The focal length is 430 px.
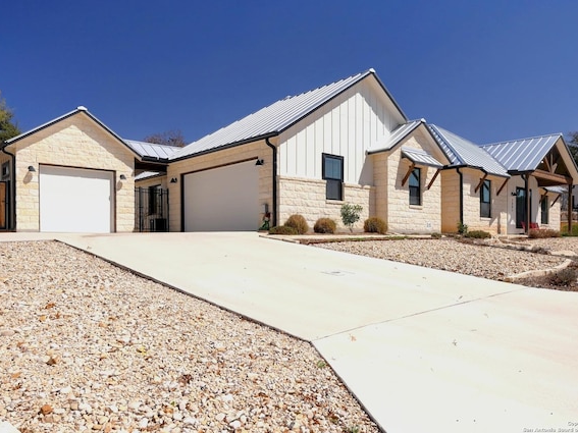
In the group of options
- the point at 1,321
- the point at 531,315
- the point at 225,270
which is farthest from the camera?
the point at 225,270

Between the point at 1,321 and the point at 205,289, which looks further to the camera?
the point at 205,289

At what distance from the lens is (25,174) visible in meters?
14.4

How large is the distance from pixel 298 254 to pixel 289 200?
16.2ft

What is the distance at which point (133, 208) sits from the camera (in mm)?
16890

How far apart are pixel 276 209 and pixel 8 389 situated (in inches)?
440

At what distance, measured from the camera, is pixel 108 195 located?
16.4 m

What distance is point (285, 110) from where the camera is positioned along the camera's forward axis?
55.7 feet

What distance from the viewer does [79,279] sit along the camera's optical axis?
6.06 meters

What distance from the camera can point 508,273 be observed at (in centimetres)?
846

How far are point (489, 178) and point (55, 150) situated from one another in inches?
768

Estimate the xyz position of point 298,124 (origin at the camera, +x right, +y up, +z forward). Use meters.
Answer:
(0.31, 3.11, 14.69)

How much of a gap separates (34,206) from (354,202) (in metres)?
11.2

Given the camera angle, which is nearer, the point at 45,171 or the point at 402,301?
the point at 402,301

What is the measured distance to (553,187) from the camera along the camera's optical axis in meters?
28.3

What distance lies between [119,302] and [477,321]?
431cm

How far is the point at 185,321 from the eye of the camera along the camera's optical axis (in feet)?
15.4

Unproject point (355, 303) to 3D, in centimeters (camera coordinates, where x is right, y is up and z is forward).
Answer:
(89, -117, 585)

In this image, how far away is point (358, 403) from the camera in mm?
3204

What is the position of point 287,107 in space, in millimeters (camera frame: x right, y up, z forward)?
(-43, 4431, 17578)

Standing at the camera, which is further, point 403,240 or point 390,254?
point 403,240

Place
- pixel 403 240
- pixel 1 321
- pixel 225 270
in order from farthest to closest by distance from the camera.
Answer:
pixel 403 240 > pixel 225 270 > pixel 1 321

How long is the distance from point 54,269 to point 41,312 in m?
2.13
